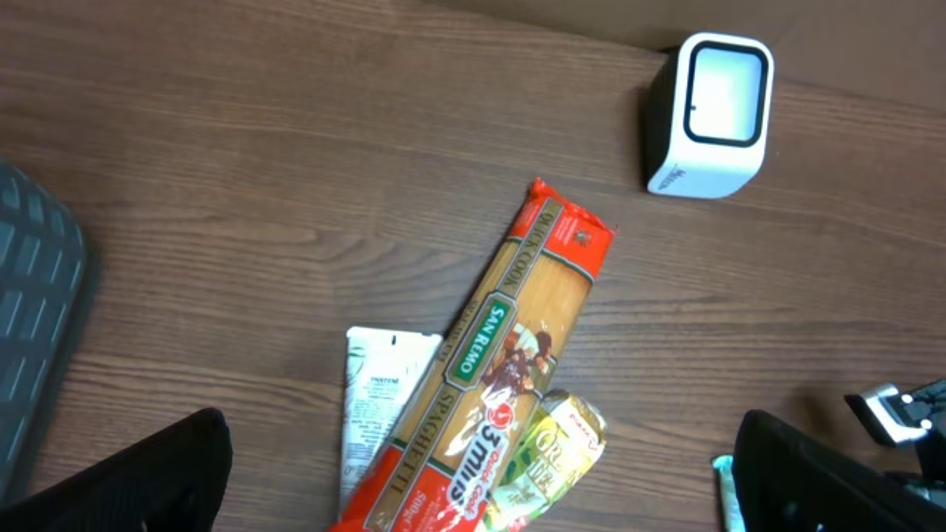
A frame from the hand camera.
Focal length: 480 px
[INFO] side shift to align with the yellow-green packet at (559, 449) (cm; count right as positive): 6.0
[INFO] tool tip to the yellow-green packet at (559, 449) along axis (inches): 7.0
